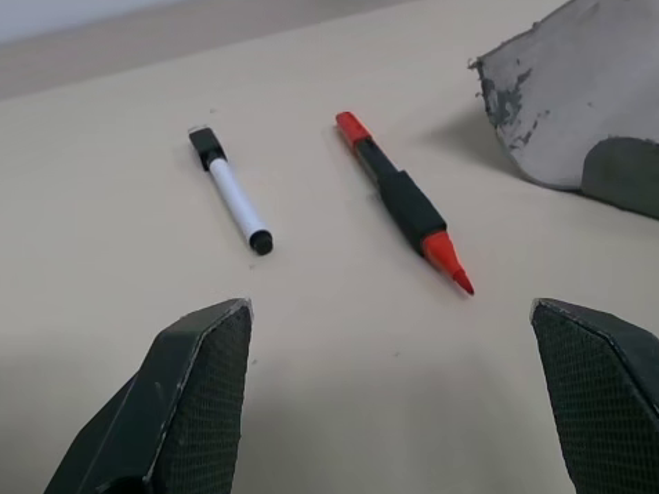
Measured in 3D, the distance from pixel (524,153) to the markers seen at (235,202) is 122 mm.
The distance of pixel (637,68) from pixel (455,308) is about 191 mm.
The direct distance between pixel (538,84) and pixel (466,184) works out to 63 mm.
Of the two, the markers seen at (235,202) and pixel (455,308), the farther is the markers seen at (235,202).
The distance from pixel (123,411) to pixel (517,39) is 219 mm.
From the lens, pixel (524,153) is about 226 mm away.
